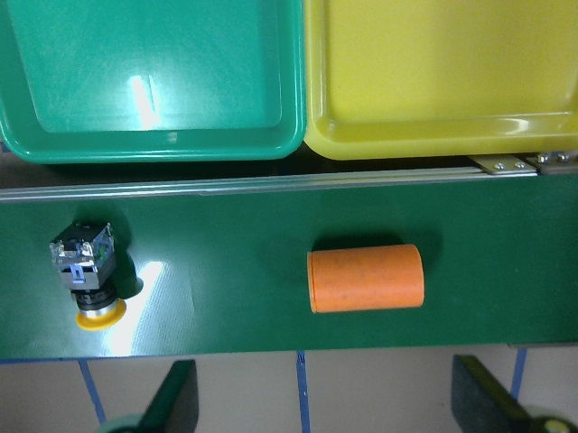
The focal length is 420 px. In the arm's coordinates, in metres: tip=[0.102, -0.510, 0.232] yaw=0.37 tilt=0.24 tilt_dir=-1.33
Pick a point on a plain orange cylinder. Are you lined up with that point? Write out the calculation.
Plain orange cylinder: at (372, 277)
Spot straight below the gripper: (313, 216)
Error right in the picture ≈ 0.042 m
Error up in the picture ≈ -0.037 m
Picture right, in the arm's axes = (cos(yaw), sin(yaw)) = (cos(0.37), sin(0.37)) = (0.932, 0.362)
Picture up, in the arm's axes = (-sin(yaw), cos(yaw)) = (-0.362, 0.932)
Move = error right × picture right + error up × picture up = 0.042 × (0.932, 0.362) + (-0.037) × (-0.362, 0.932) = (0.053, -0.019) m
Goal = tip + move = (0.102, -0.510) + (0.053, -0.019) = (0.155, -0.529) m
Distance to move = √(0.053² + (-0.019)²) = 0.056 m
Lined up (within 0.02 m)? 0.056 ≥ 0.02, so no
